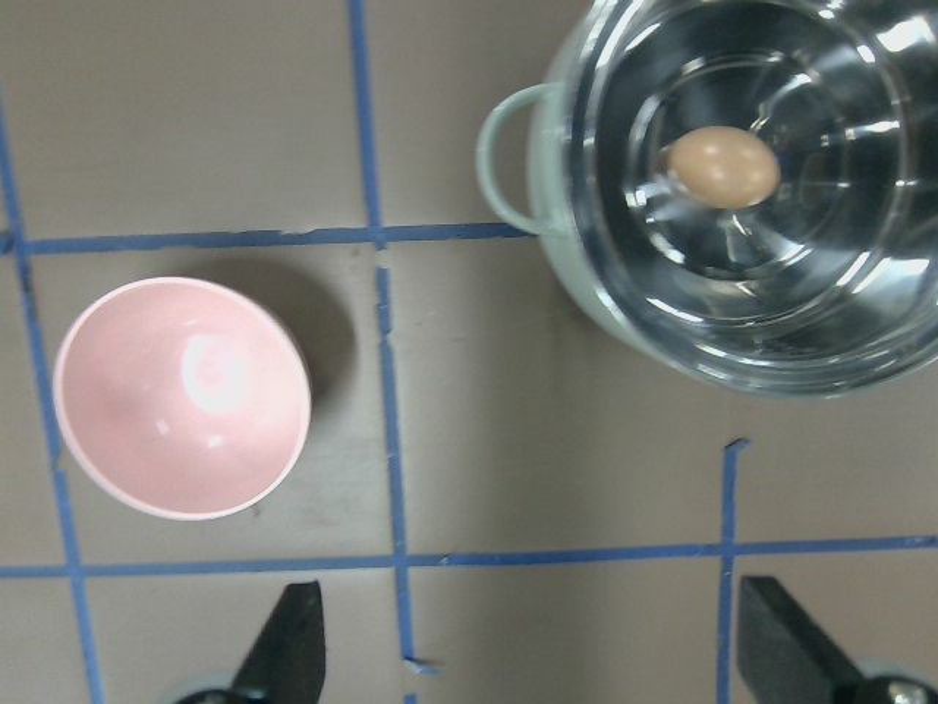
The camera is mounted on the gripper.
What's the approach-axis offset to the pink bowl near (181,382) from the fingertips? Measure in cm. 29.9 cm.
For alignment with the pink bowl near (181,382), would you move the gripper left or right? Left.
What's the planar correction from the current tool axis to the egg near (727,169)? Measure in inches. Right 4.8 in and up 5.2 in.
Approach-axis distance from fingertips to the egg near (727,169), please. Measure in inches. 8.5 in.
